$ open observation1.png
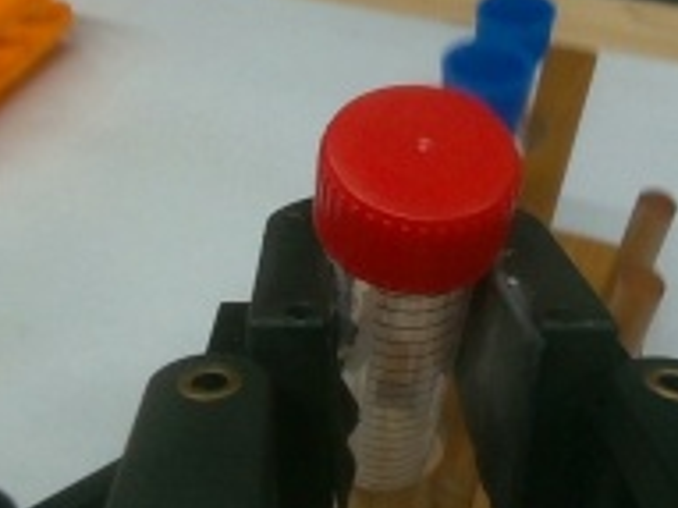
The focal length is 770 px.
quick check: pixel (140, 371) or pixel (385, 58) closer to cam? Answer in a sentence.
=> Of pixel (140, 371) and pixel (385, 58), the shallower in depth is pixel (140, 371).
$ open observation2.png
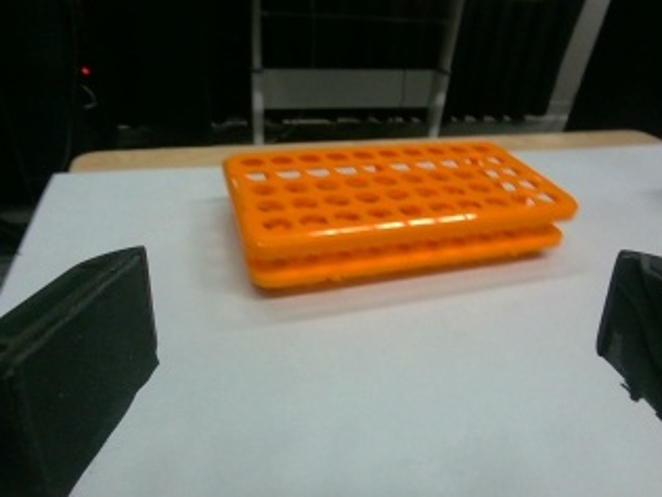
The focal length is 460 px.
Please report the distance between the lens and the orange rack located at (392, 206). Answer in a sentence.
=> The camera is separated from the orange rack located at (392, 206) by 30.7 centimeters.
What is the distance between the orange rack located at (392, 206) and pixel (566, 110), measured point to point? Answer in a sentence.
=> Measured in 3D, the distance from the orange rack located at (392, 206) to pixel (566, 110) is 281.3 centimeters.
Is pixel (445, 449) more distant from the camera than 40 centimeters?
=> Nope.
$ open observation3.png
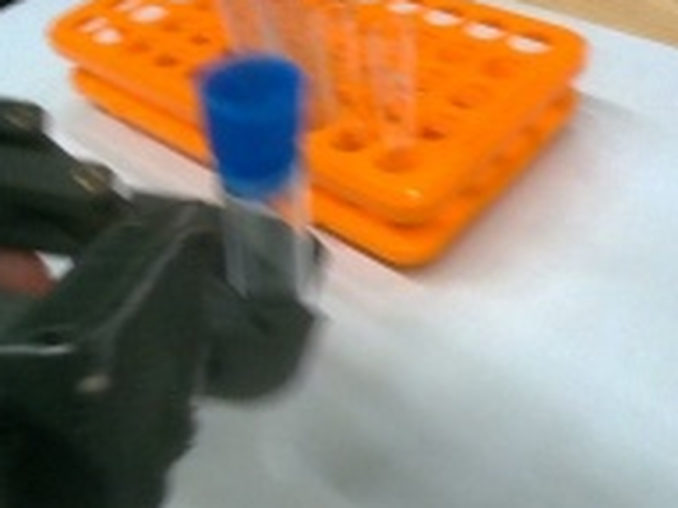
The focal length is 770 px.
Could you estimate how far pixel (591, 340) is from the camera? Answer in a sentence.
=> Seen from the camera, pixel (591, 340) lies at a depth of 26.6 centimeters.
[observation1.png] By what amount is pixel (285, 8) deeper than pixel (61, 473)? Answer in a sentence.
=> Behind pixel (61, 473), at a greater camera distance, sits pixel (285, 8), by 18.8 centimeters.
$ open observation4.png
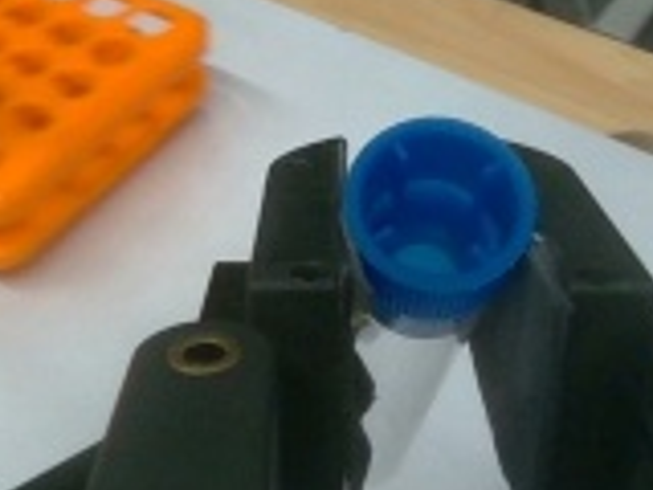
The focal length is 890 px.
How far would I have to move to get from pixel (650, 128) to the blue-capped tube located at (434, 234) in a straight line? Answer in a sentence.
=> The segment joining pixel (650, 128) and the blue-capped tube located at (434, 234) has a length of 35.6 centimeters.
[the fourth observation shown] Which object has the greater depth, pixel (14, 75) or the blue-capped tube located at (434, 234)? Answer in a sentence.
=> Of pixel (14, 75) and the blue-capped tube located at (434, 234), the camera is farther from pixel (14, 75).
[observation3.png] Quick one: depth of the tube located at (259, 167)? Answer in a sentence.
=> The depth of the tube located at (259, 167) is 11.4 centimeters.
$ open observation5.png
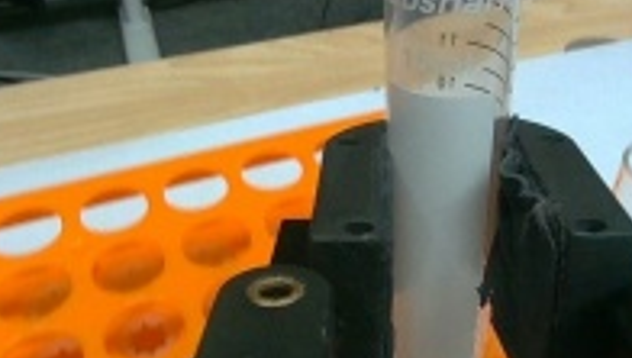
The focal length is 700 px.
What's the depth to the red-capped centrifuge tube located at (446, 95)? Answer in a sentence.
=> The red-capped centrifuge tube located at (446, 95) has a depth from the camera of 7.4 centimeters.
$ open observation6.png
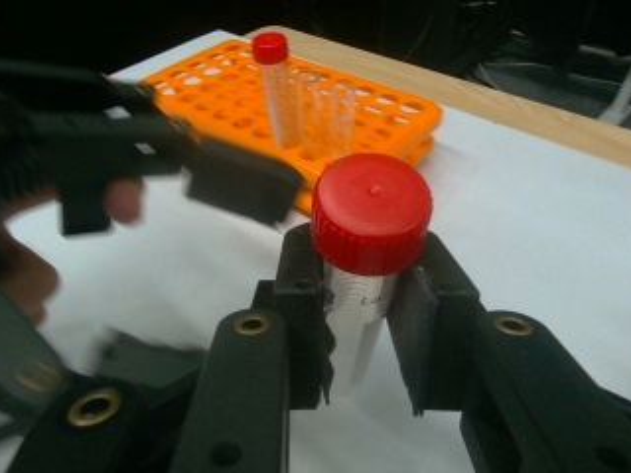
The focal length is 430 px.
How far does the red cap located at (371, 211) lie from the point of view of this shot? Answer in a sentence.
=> The camera sees the red cap located at (371, 211) at a depth of 7.6 centimeters.
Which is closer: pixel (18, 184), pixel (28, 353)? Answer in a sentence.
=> Between pixel (18, 184) and pixel (28, 353), the one closer to the camera is pixel (28, 353).
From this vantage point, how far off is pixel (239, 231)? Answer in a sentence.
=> Pixel (239, 231) is at a depth of 30.5 centimeters.
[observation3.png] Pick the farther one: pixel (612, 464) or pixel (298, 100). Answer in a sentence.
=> As for pixel (612, 464) and pixel (298, 100), the farther away is pixel (612, 464).
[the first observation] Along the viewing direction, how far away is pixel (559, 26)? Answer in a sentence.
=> Judging by eye, pixel (559, 26) is 42.5 centimeters from the camera.
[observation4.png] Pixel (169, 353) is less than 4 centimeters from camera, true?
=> Nope.
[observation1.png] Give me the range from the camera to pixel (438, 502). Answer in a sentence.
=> The range from the camera to pixel (438, 502) is 10.0 centimeters.
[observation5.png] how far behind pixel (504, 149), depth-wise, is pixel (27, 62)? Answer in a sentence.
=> Relative to the camera, pixel (27, 62) is deeper than pixel (504, 149) by 149.3 centimeters.
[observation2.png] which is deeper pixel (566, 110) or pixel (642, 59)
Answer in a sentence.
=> Comparing pixel (566, 110) with pixel (642, 59), the object at greater depth is pixel (566, 110).
